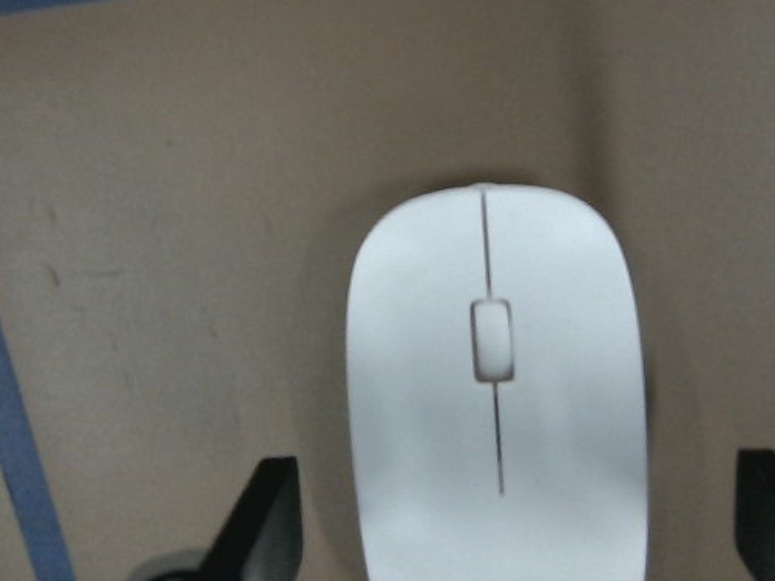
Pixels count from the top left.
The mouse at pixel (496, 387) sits 1.4 in from the gripper's fingertips.
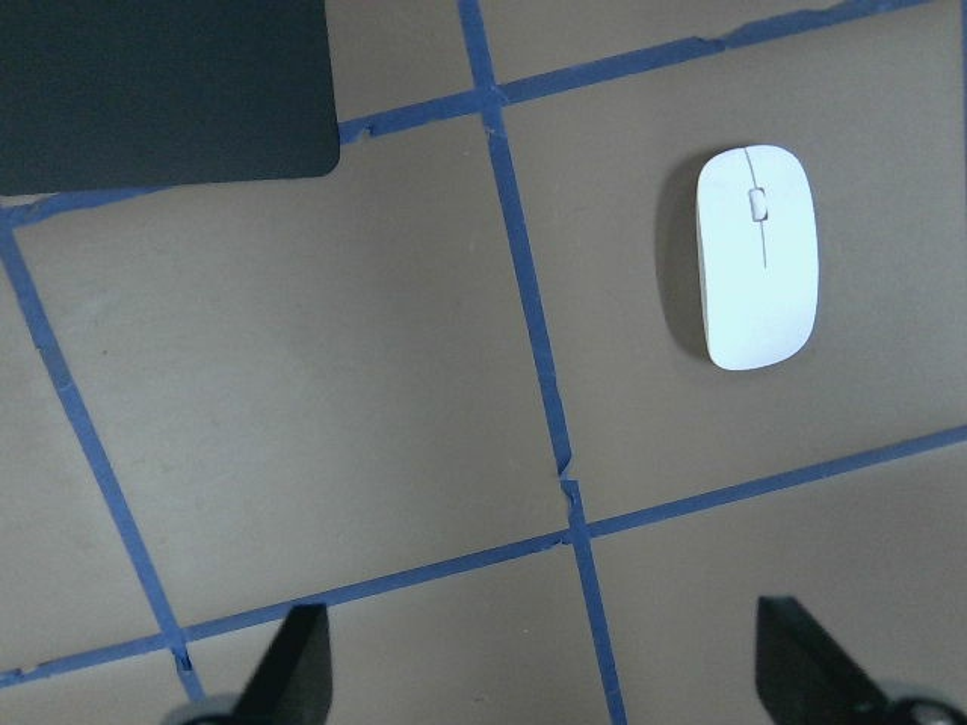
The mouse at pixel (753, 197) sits 9.8 in from the gripper's fingertips.
